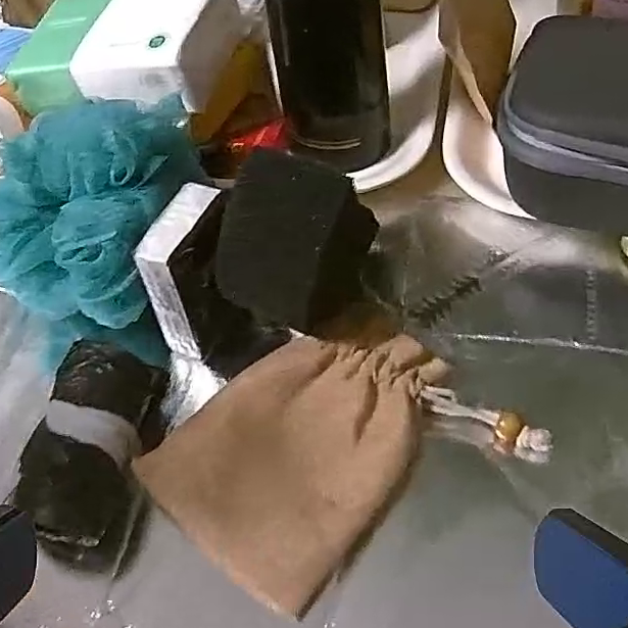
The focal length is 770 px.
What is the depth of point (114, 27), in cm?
45.0
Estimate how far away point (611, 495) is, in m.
0.31
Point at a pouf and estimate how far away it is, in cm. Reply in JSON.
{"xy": [76, 224], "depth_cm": 36.0}
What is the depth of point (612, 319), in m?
0.37
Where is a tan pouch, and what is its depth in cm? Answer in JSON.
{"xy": [300, 448], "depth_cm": 33.1}
